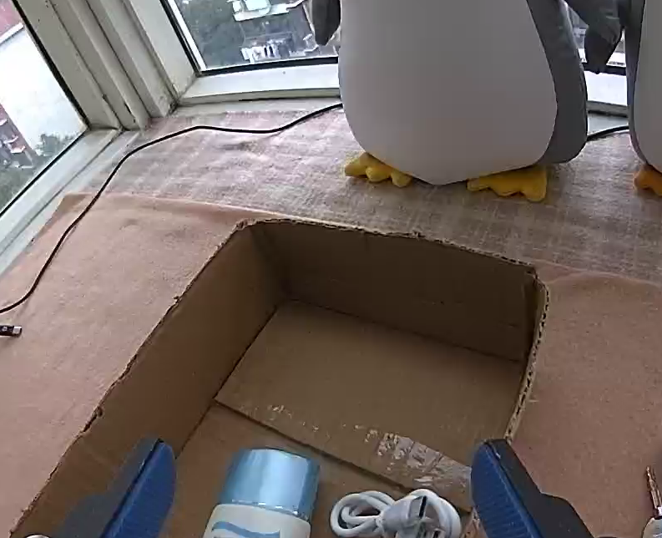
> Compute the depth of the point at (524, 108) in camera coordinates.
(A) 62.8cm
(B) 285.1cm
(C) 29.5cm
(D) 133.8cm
C
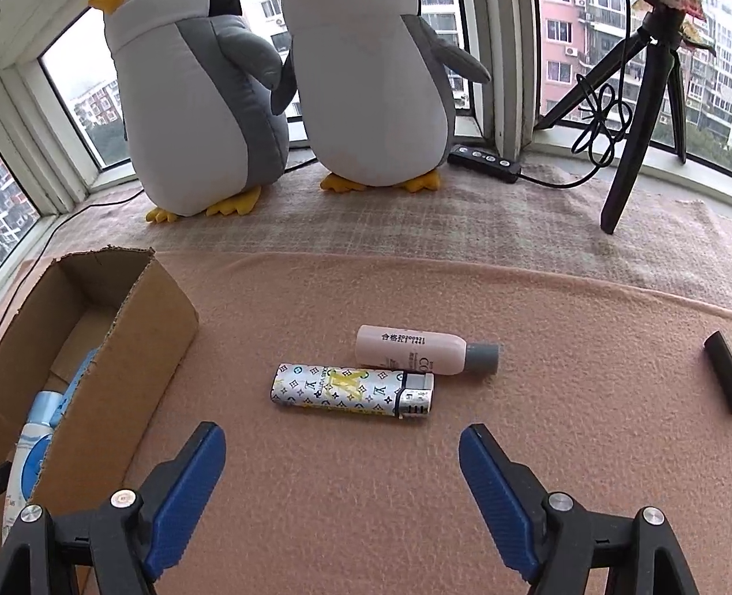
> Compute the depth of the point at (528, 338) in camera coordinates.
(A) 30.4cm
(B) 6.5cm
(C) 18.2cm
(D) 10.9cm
C
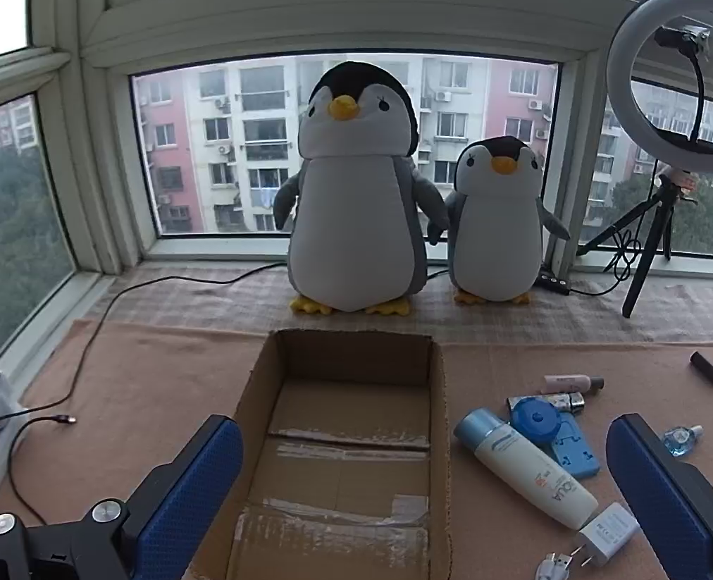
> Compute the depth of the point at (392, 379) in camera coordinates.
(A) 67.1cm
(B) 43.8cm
B
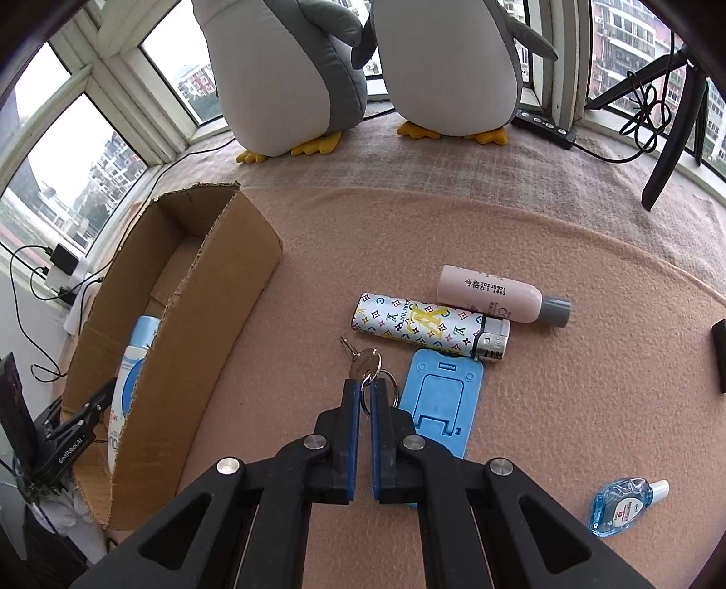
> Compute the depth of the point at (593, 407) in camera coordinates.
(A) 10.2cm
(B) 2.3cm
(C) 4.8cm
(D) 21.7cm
A
